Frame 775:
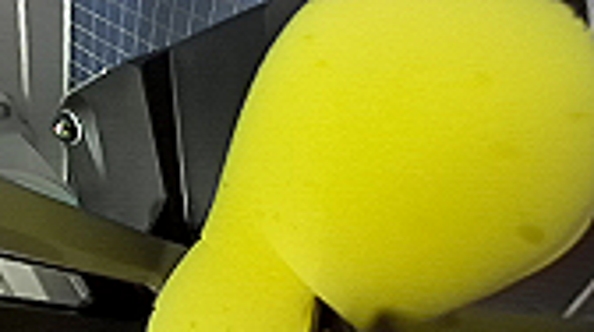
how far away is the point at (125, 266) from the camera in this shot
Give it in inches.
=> 7.6 inches.
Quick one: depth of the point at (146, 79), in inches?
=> 15.7 inches.
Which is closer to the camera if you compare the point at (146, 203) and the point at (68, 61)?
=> The point at (146, 203).
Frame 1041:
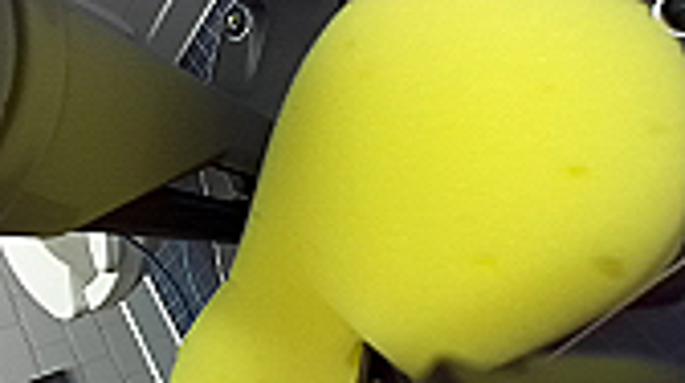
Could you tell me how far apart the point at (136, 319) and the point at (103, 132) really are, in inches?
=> 43.9 inches.
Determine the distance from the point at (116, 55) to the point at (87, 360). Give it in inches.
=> 42.7 inches.
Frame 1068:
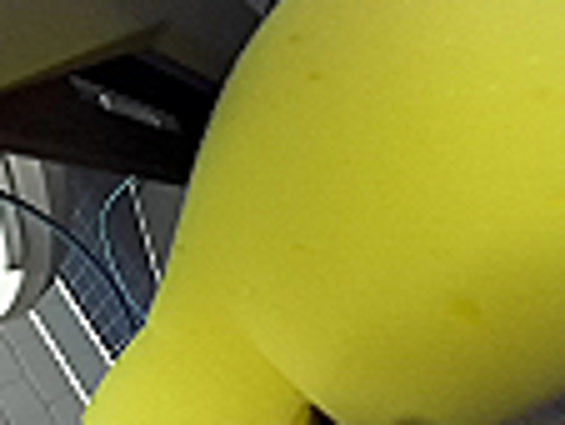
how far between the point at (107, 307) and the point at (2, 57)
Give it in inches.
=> 39.2 inches.
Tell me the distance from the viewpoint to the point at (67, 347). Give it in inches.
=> 40.0 inches.
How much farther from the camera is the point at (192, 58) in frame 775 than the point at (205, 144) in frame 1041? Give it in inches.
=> 9.3 inches.
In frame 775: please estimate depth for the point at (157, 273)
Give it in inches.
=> 8.2 inches.
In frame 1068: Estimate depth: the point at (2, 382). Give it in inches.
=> 35.7 inches.
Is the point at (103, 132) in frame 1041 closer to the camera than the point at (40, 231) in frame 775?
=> Yes.
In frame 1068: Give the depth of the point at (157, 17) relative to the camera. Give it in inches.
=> 5.3 inches.
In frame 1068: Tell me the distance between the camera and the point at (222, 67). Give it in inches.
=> 6.6 inches.
